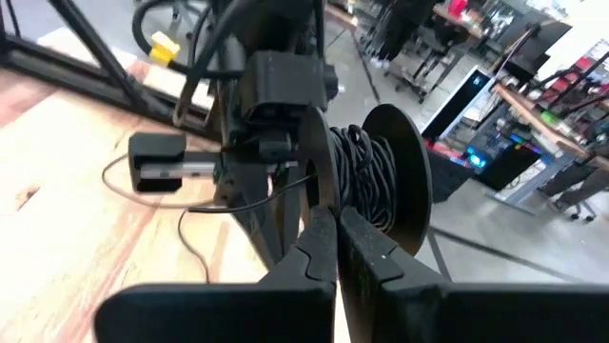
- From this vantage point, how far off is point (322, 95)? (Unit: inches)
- Point (322, 95) sits about 7.7 inches away.
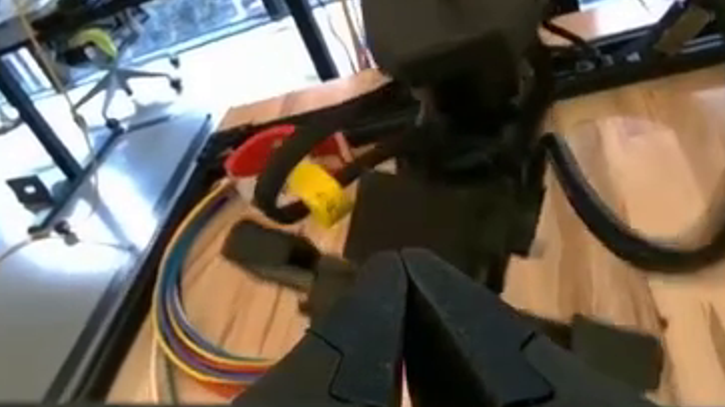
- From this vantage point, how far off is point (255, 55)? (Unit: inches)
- Point (255, 55) sits about 135.1 inches away.
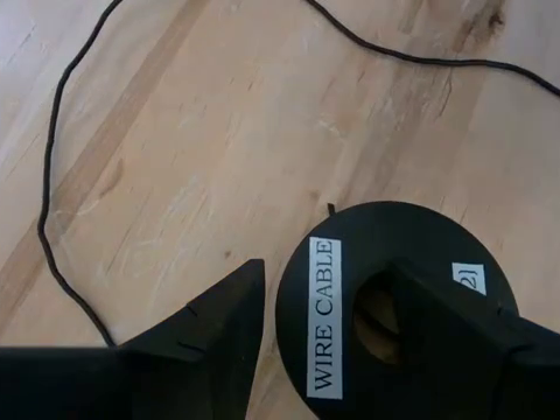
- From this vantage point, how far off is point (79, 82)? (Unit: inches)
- Point (79, 82) sits about 6.6 inches away.
